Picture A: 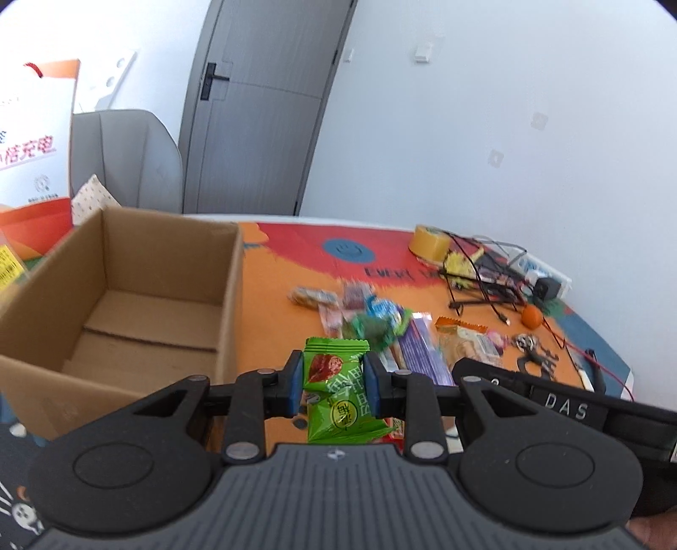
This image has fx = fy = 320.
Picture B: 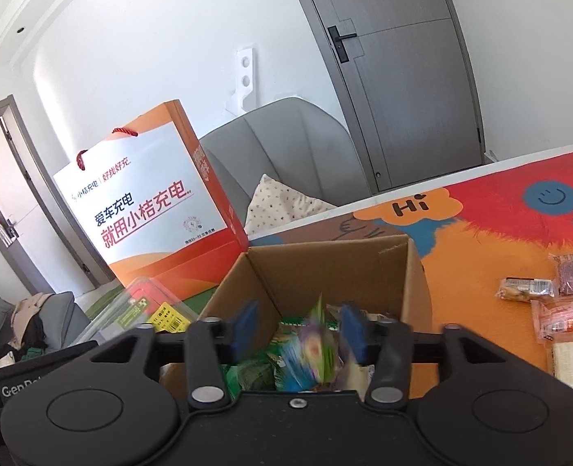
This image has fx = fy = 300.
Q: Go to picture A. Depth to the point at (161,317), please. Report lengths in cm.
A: 28.1 cm
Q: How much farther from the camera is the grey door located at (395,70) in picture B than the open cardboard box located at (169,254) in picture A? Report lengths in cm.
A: 124.3 cm
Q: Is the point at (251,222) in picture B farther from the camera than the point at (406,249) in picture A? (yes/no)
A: Yes
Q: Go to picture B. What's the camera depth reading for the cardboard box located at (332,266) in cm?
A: 25.1 cm
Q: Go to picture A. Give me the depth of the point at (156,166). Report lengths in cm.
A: 77.6 cm
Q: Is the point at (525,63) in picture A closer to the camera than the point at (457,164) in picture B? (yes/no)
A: Yes
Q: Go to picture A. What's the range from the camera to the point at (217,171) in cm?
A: 176.4 cm
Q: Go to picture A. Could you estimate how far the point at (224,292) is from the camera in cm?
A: 31.6 cm
